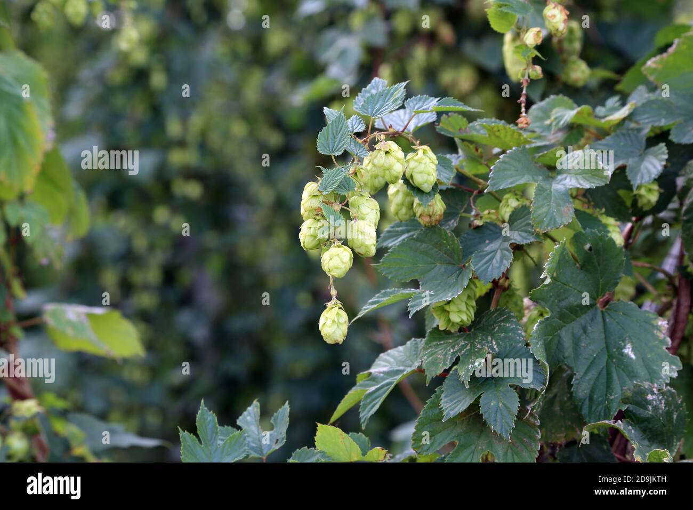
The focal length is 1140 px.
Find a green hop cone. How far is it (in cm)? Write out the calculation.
Position in the image: (512, 57)
Opposite edges: (508, 32), (515, 81)
Size in pixels = sqrt((515 - 508)^2 + (81 - 32)^2) = 49 px
True size ≈ 4.2 cm
Depth = focal length * true size / size in pixels = 1140 * 4.2 / 49 = 97.7 cm
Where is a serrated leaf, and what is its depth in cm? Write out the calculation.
Position in the image: (604, 329)
Opposite edges: (564, 240), (618, 406)
Size in pixels = sqrt((618 - 564)^2 + (406 - 240)^2) = 175 px
True size ≈ 11.5 cm
Depth = focal length * true size / size in pixels = 1140 * 11.5 / 175 = 74.9 cm
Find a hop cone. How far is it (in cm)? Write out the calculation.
Position in the image: (457, 309)
Opposite edges: (438, 327), (476, 286)
Size in pixels = sqrt((476 - 438)^2 + (327 - 286)^2) = 56 px
True size ≈ 3.7 cm
Depth = focal length * true size / size in pixels = 1140 * 3.7 / 56 = 75.3 cm
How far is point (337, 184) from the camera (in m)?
0.690
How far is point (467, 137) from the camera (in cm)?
81.1
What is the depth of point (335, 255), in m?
0.682
